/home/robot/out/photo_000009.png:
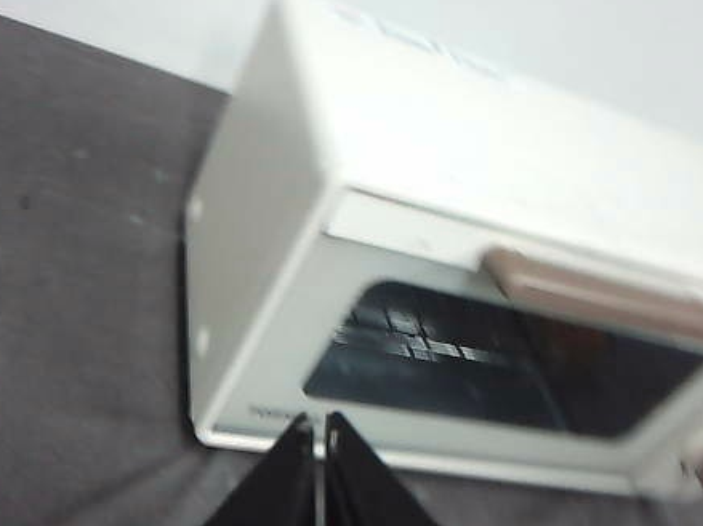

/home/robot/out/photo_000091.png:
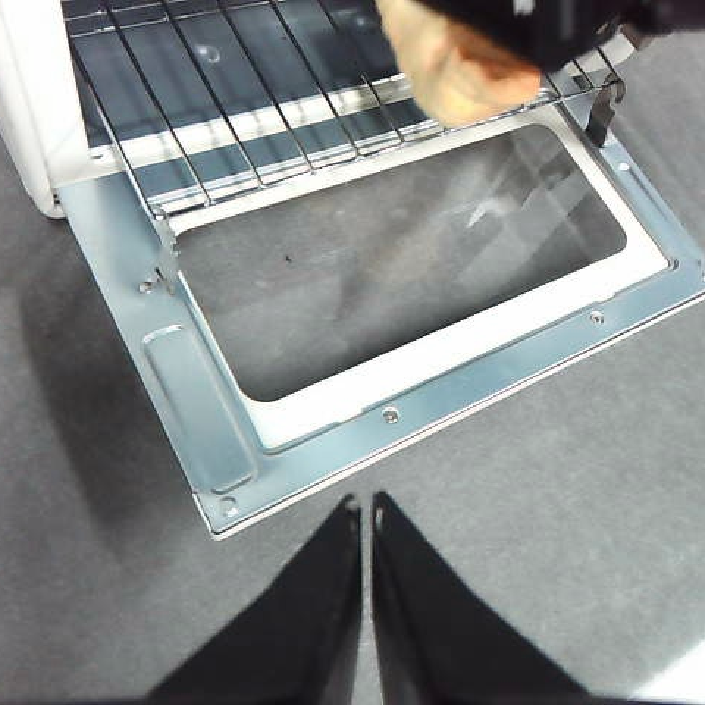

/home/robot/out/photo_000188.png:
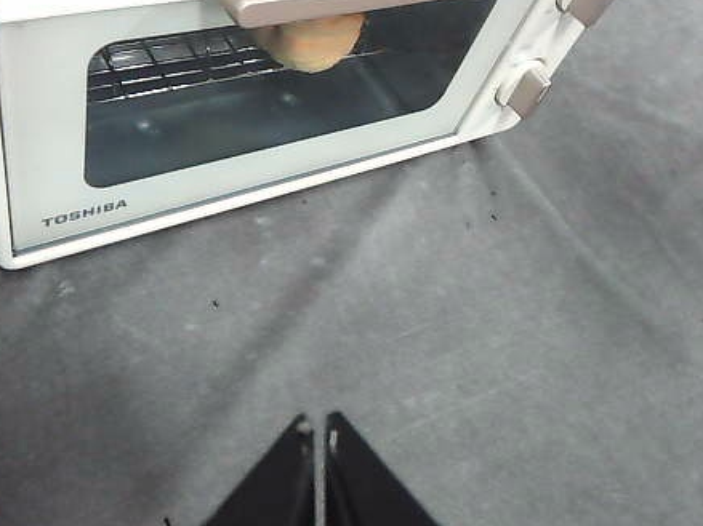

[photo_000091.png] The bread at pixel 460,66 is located 19.1 cm from the end effector's fingertips.
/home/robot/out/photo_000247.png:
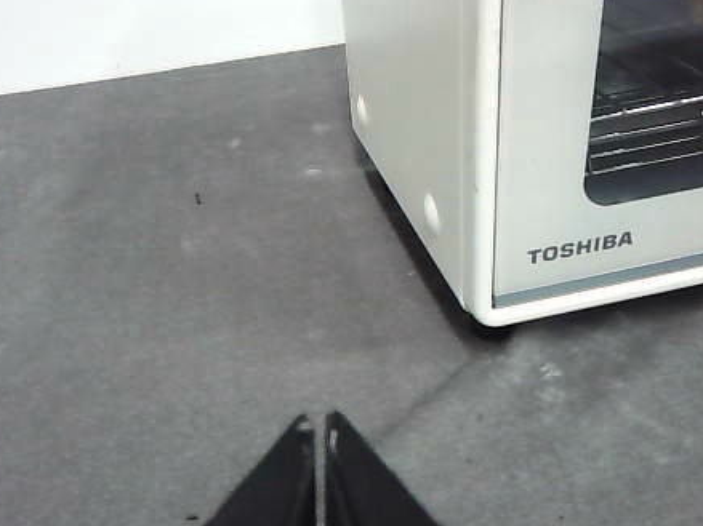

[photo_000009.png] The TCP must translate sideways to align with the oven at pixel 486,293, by 7.6 cm to the right.
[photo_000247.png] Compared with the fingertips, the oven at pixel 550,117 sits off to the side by 7.6 cm to the right.
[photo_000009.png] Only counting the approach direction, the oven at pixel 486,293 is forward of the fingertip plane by 19.5 cm.
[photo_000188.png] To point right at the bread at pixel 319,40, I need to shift 0.1 cm to the left and 4.8 cm up.
